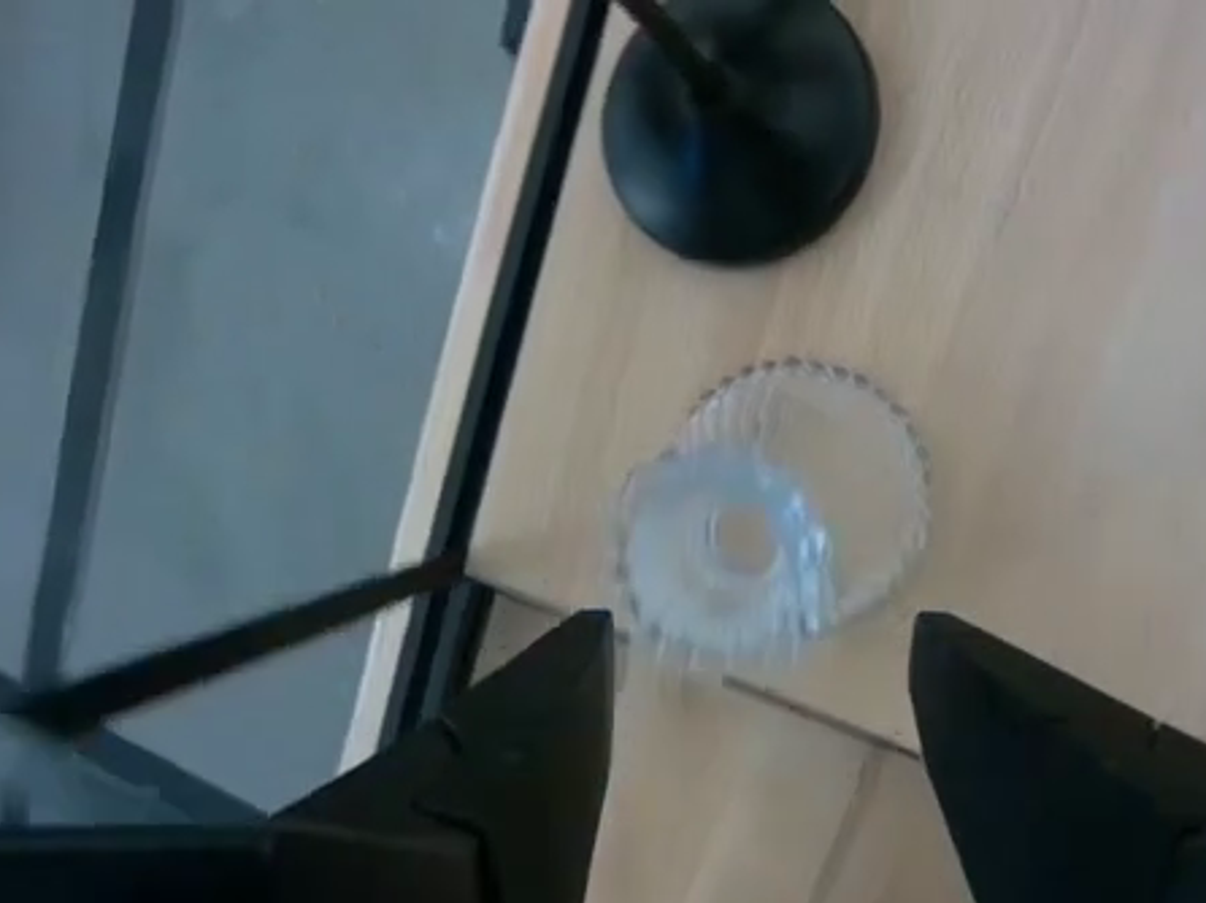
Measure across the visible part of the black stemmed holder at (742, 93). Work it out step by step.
Real span: about 6.6 cm
Edge pixels: (604, 132), (877, 132)
Span in the image = 877 - 604 = 273 px
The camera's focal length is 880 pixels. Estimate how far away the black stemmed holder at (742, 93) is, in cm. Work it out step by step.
Depth = focal length * real span / span in the image = 880 * 6.6 / 273 = 21.3 cm
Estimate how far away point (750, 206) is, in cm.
20.7
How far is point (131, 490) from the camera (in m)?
1.413
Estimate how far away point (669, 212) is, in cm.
21.2
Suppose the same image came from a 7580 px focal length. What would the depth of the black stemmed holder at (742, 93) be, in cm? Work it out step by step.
Depth = focal length * real span / span in the image = 7580 * 6.6 / 273 = 183.3 cm
